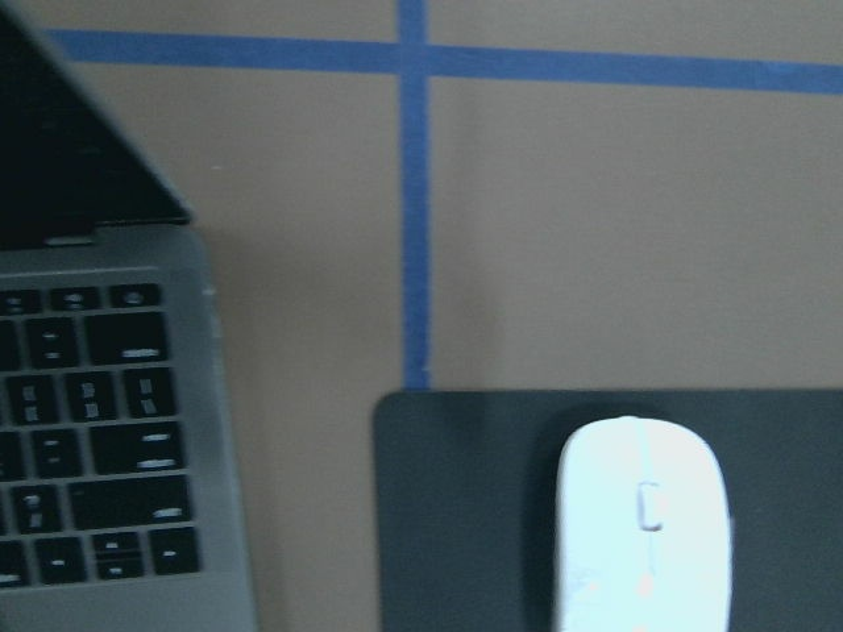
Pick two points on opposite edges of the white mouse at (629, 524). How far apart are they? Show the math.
Real size ≈ 5.9 cm
Opposite edges: (557, 524), (730, 524)
Size in the image = 730 − 557 = 173 px
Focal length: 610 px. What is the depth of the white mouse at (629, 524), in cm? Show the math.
Distance from the camera = focal length × real size ÷ size in the image = 610 × 5.9 ÷ 173 = 20.8 cm
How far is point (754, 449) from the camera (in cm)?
22.0
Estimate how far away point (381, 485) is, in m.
0.217
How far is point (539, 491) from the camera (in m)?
0.220
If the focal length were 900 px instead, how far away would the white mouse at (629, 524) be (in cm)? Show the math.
Distance from the camera = focal length × real size ÷ size in the image = 900 × 5.9 ÷ 173 = 30.7 cm
